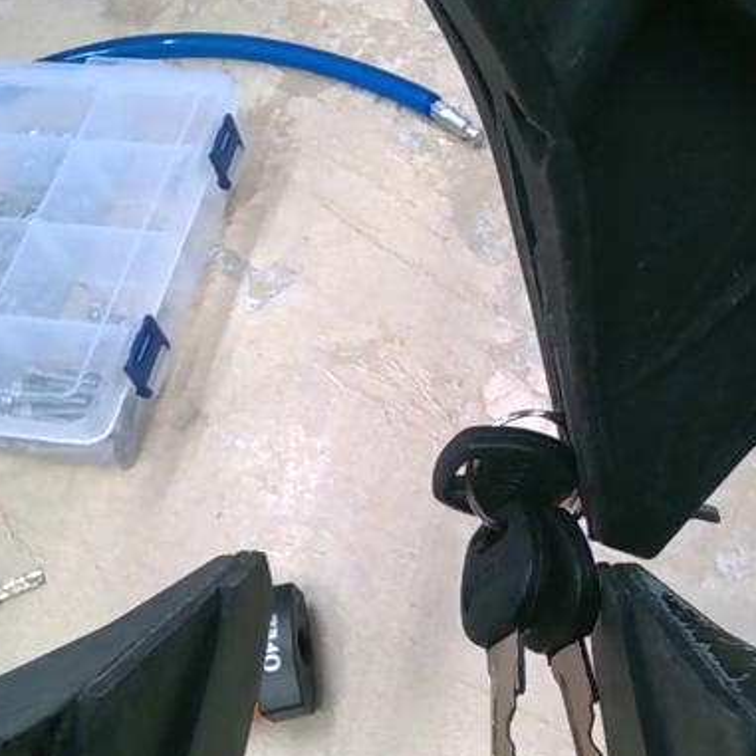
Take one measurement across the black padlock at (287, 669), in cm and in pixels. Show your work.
Actual size ≈ 4.7 cm
Edge pixels: (287, 584), (287, 719)
Size in the image = 719 - 584 = 135 px
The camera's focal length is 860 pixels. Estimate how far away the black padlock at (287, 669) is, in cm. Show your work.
Depth = focal length * actual size / size in the image = 860 * 4.7 / 135 = 29.9 cm
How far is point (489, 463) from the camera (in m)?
0.14
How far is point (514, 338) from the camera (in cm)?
38.2
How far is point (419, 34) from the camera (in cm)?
48.6
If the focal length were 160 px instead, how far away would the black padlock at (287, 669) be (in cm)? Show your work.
Depth = focal length * actual size / size in the image = 160 * 4.7 / 135 = 5.6 cm
